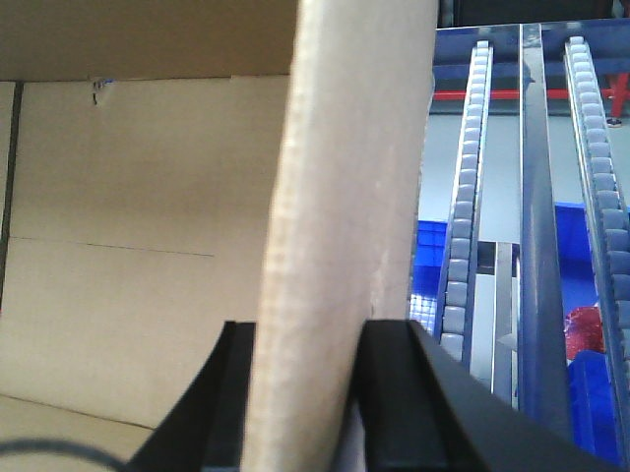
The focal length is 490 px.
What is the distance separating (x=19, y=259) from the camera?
1.340 ft

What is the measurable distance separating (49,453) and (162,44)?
26.6cm

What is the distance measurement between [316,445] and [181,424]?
2.2 cm

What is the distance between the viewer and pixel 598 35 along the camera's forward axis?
0.888 m

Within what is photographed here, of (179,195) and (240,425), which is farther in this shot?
(179,195)

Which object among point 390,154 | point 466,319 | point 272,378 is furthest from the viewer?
point 466,319

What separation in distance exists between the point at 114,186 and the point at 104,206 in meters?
0.018

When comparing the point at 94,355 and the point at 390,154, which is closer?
the point at 390,154

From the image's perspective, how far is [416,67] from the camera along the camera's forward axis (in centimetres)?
17.0

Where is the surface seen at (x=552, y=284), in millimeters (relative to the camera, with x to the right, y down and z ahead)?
(245, 66, 500)

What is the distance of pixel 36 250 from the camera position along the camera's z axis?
0.404 m

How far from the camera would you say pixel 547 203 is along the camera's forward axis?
1.886 ft

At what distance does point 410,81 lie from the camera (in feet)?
0.519

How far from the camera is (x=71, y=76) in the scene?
0.395 meters

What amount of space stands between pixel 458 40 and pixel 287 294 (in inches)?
35.71

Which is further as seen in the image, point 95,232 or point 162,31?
point 95,232

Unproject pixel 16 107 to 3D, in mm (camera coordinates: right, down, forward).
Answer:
(-255, -97, 420)

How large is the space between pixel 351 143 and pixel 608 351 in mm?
547

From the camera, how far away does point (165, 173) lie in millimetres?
370

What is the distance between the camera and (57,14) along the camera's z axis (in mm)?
277

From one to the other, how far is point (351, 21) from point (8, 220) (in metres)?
0.428

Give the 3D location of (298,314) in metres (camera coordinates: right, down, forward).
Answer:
(-0.002, 0.013, 0.069)

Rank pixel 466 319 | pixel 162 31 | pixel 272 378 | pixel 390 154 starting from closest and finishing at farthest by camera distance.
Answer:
1. pixel 272 378
2. pixel 390 154
3. pixel 162 31
4. pixel 466 319
